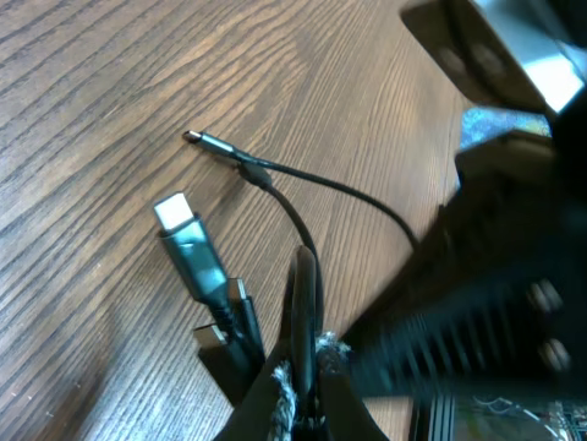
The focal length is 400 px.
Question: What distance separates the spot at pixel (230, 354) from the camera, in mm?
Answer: Maybe 114 millimeters.

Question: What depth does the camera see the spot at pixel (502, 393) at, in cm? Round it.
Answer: Maybe 11 centimeters.

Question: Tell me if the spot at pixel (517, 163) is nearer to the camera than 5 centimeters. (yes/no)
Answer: No.

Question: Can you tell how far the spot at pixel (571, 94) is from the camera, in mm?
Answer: The depth is 92 millimeters.

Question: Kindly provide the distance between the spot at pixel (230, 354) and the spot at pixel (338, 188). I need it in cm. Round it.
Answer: Just about 27 centimeters.

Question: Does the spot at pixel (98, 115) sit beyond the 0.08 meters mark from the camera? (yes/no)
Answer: Yes.

